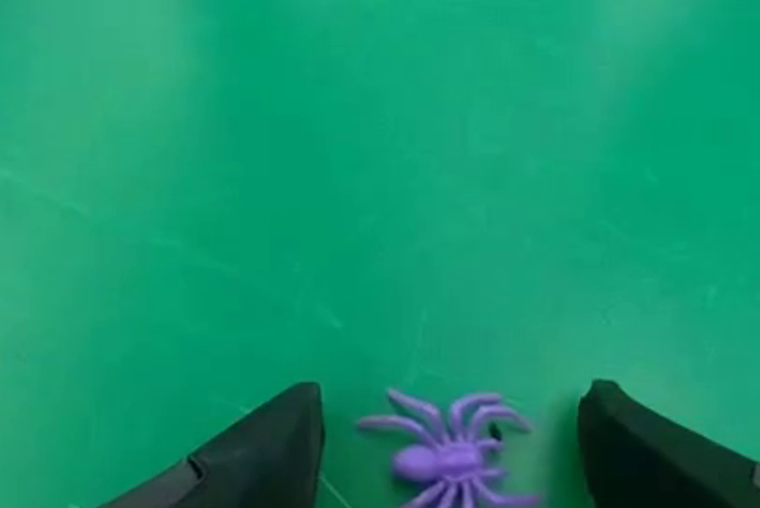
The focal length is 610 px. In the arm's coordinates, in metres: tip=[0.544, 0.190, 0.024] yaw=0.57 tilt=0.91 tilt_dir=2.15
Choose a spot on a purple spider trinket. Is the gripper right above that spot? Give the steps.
Purple spider trinket: at (444, 471)
Where the gripper would land: (454, 414)
Gap right in the picture ~ -0.002 m
Gap up in the picture ~ -0.011 m
Picture right, in the arm's axes = (cos(yaw), sin(yaw)) = (cos(0.57), sin(0.57)) = (0.842, 0.540)
Picture up, in the arm's axes = (-sin(yaw), cos(yaw)) = (-0.540, 0.842)
Move = gap right * picture right + gap up * picture up = -0.002 * (0.842, 0.540) + (-0.011) * (-0.540, 0.842) = (0.004, -0.010) m
Target = tip + move = (0.544, 0.190) + (0.004, -0.010) = (0.548, 0.180) m
Length of the move = sqrt(0.004**2 + (-0.010)**2) = 0.011 m
Lined up (within 0.02 m)? 0.011 < 0.02, so yes
